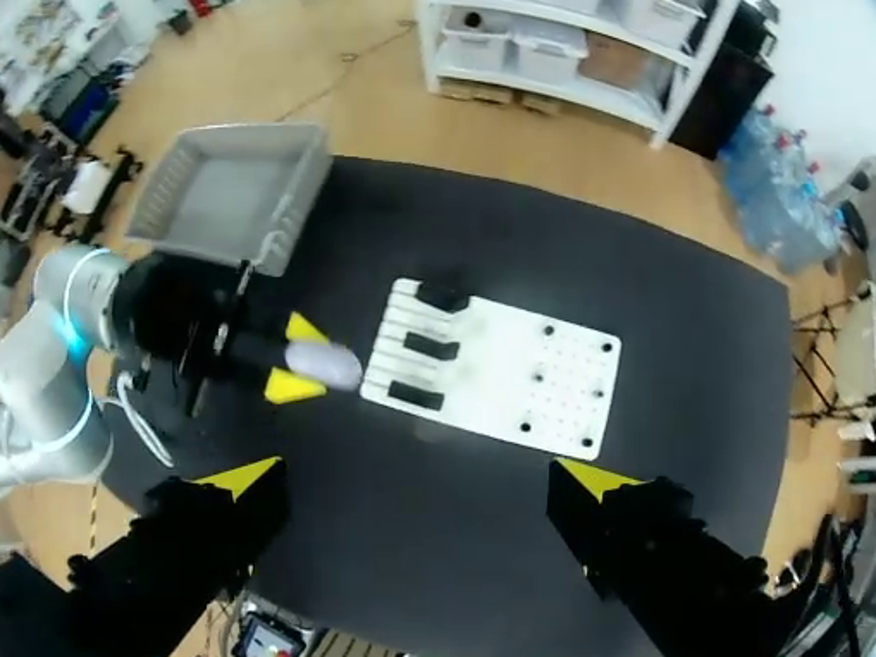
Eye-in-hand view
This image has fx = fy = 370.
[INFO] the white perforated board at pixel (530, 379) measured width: 153 millimetres
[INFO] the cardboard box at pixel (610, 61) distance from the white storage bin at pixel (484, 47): 582 millimetres
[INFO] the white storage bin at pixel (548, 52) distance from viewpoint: 1113 millimetres
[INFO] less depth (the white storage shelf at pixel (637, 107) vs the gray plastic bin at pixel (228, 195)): the gray plastic bin
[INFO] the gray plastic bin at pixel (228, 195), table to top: 83 millimetres
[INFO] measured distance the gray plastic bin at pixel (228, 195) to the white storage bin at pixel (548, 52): 1389 millimetres
